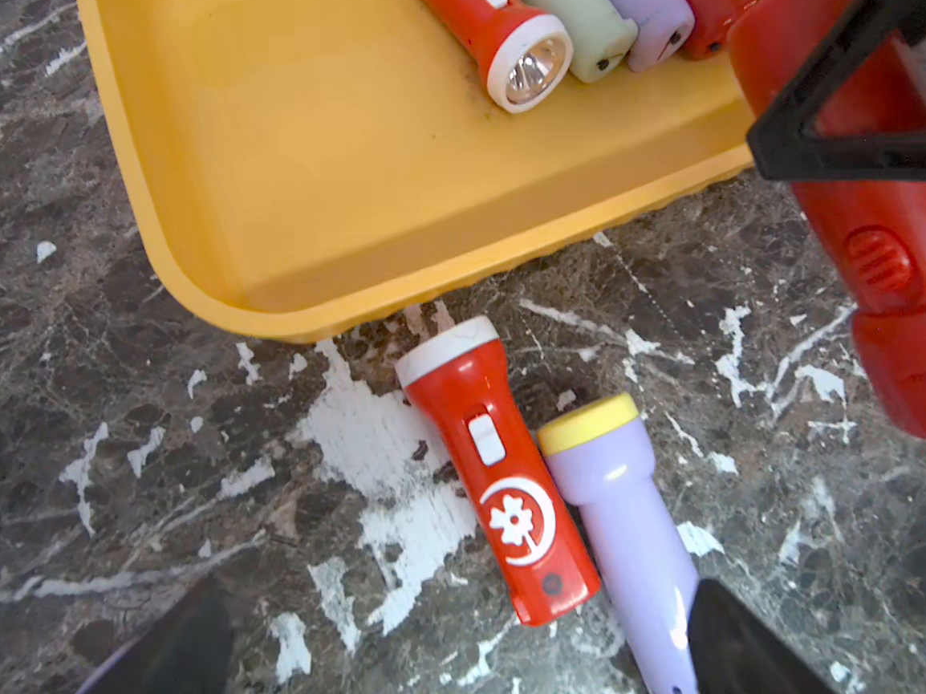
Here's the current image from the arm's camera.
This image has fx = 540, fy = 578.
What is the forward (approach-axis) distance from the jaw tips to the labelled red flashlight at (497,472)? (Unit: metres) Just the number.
0.103
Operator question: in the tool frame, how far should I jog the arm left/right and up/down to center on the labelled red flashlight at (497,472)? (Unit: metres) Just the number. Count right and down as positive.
(0.015, 0.069)
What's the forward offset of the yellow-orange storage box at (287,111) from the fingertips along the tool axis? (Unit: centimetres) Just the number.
24.5
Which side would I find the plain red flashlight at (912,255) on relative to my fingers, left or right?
right
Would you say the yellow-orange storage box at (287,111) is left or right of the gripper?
left
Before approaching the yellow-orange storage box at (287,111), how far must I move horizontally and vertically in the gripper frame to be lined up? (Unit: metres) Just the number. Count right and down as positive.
(-0.094, -0.040)
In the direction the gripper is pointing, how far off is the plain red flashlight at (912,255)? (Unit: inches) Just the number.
2.5
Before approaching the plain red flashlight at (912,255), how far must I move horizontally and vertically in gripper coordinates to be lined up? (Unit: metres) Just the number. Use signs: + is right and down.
(0.113, -0.036)
